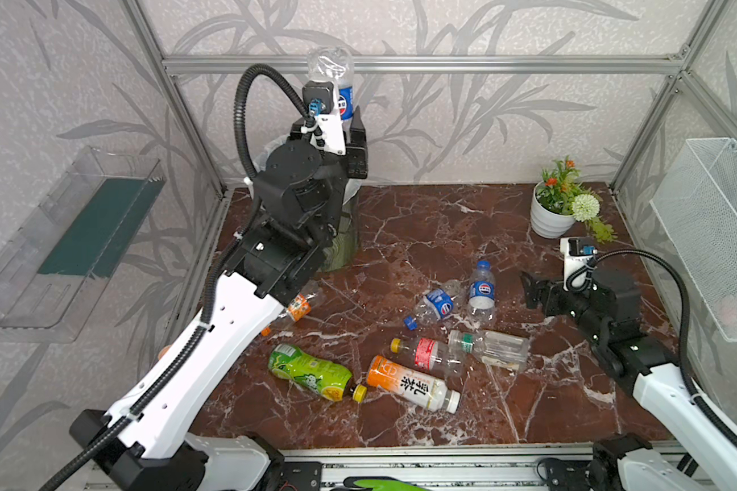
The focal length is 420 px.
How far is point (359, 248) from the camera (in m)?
1.093
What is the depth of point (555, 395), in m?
0.857
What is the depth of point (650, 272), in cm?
109.5
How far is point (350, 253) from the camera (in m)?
1.037
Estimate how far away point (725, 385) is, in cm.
87.9
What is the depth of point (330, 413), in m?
0.832
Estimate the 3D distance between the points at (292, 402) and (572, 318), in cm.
56.5
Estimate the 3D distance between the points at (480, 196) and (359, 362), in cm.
58.6
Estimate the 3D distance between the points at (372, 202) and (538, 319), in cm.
54.6
